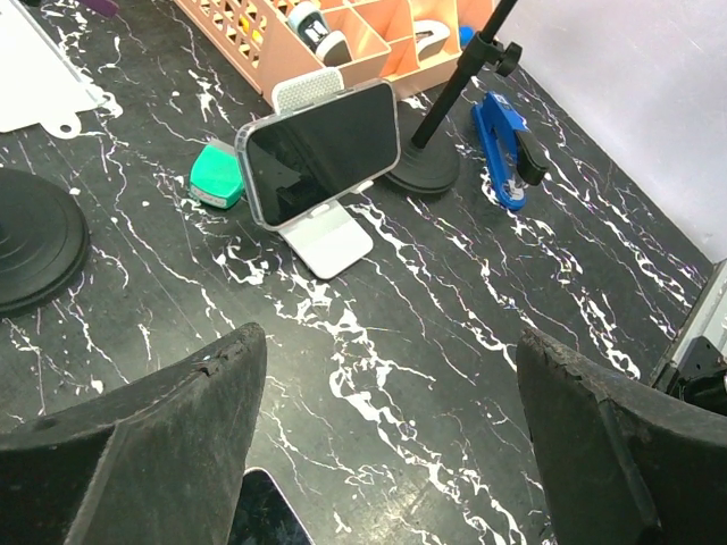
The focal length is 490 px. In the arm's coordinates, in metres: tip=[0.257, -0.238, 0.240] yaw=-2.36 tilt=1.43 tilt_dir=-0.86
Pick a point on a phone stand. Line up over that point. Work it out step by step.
Phone stand: at (327, 239)
Spot straight below the gripper: (256, 463)
Error right in the image: about 0.033 m
Error up in the image: about 0.187 m
Image right, in the arm's axes = (cos(yaw), sin(yaw)) = (cos(-2.36), sin(-2.36)) = (-0.710, -0.704)
Image up, in the arm's axes = (-sin(yaw), cos(yaw)) = (0.704, -0.710)
Move = error right * image right + error up * image up = 0.033 * (-0.710, -0.704) + 0.187 * (0.704, -0.710) = (0.108, -0.156) m
New position = tip + move = (0.257, -0.238) + (0.108, -0.156) = (0.365, -0.394) m
Length of the move = sqrt(0.108^2 + (-0.156)^2) = 0.190 m
Lined up before the move (within 0.02 m)? 0.190 >= 0.02, so no
